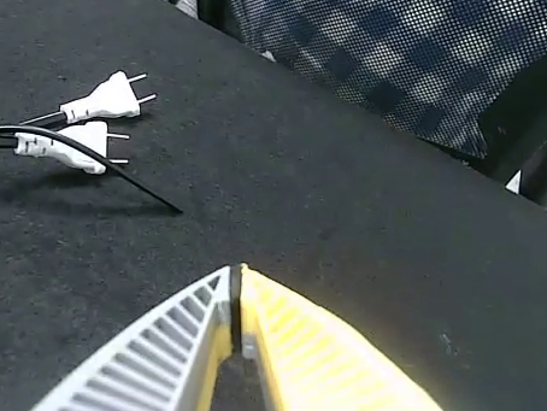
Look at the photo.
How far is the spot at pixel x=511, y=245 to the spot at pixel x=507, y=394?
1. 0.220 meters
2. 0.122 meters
2
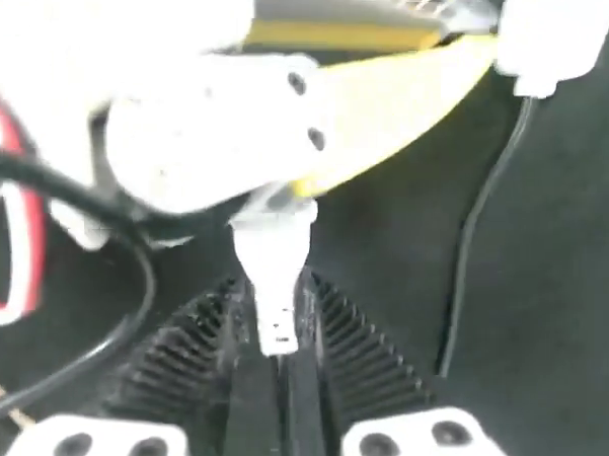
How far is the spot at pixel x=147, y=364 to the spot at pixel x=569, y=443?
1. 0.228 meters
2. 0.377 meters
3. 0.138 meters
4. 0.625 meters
1
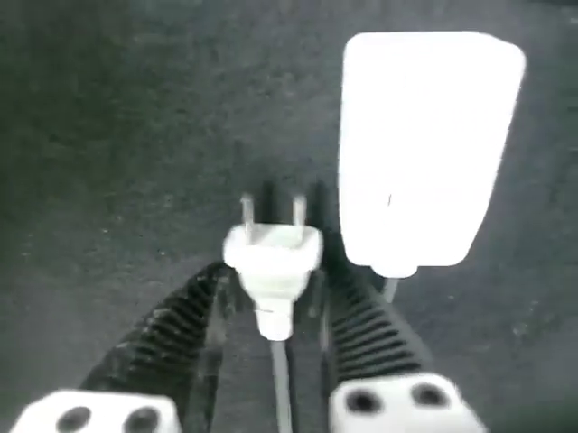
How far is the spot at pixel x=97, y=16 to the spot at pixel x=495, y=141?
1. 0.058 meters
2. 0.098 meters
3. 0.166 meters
2
